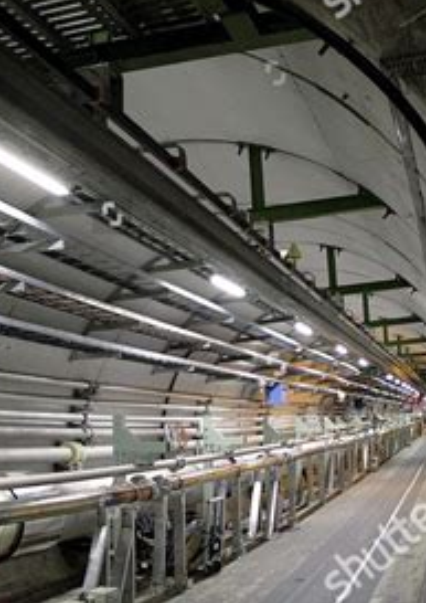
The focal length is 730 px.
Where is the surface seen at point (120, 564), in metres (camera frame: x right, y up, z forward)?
(-0.60, -1.60, 4.71)

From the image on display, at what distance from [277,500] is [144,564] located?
6.61 feet

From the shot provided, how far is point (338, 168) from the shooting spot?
5.95 meters

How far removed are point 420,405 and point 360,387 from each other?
18.9 m

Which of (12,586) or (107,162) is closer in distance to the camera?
(107,162)

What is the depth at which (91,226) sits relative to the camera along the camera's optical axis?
19.8 feet

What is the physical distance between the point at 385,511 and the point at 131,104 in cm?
678

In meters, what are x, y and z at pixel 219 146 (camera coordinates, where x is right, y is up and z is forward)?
(0.04, 1.35, 6.29)

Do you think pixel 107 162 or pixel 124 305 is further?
pixel 124 305

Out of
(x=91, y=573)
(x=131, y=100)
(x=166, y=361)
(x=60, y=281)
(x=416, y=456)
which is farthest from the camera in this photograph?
(x=416, y=456)

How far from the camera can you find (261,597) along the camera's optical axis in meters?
5.24

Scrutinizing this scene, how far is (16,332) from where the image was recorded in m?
6.68

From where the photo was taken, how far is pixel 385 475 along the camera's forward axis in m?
16.0

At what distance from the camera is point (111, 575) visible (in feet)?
15.7

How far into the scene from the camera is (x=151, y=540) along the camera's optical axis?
7.16 metres

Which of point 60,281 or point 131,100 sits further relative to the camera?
point 60,281

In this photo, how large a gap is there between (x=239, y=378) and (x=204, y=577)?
659 cm

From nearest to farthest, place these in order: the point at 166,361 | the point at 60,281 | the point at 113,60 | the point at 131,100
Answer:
the point at 113,60 → the point at 131,100 → the point at 60,281 → the point at 166,361

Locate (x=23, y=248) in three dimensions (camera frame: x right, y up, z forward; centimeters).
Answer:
(-148, 42, 555)

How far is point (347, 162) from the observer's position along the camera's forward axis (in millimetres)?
5486

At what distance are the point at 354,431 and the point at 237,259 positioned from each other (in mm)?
11326

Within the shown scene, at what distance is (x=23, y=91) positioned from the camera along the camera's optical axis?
97.2 inches

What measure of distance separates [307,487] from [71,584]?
4.04 metres
